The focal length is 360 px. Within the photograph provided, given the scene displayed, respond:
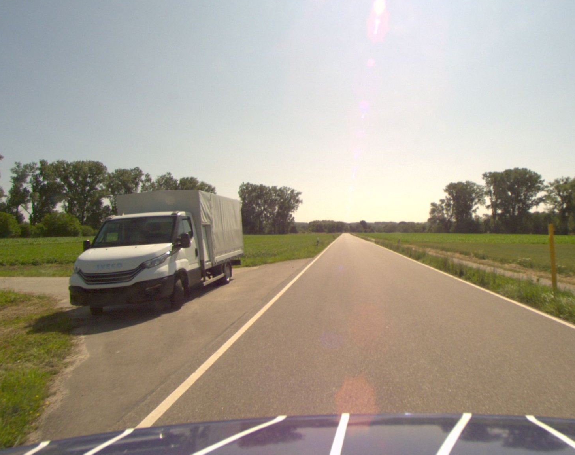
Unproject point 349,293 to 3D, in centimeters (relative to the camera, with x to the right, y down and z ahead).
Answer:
(169, 175, 935)

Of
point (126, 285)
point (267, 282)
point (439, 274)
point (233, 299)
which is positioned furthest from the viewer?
point (439, 274)

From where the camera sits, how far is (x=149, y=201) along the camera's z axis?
9901mm

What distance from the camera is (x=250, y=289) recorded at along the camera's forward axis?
1122cm

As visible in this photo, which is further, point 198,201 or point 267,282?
point 267,282

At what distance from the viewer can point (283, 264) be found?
1947 centimetres

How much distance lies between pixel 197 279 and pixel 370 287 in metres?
4.72

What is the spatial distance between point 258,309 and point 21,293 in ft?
31.1

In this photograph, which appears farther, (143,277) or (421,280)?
(421,280)

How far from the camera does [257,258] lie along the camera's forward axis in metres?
20.8

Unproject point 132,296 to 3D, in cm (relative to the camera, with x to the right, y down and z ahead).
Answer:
(-287, 132, 743)

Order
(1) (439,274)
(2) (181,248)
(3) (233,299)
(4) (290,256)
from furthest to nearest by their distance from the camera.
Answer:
(4) (290,256) > (1) (439,274) > (3) (233,299) > (2) (181,248)

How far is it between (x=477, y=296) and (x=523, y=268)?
38.0ft

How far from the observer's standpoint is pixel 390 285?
10.4m

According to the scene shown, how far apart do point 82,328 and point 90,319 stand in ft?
1.12

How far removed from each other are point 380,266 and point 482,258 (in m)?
11.5

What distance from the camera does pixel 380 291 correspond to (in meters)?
9.43

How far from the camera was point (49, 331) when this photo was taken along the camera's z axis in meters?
7.72

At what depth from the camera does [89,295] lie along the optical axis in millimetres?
7607

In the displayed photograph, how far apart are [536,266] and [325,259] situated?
11087 mm

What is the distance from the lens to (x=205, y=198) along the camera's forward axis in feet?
33.8

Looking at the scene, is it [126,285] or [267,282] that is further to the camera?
[267,282]

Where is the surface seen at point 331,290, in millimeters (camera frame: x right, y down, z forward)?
(1286, 1755, 9944)
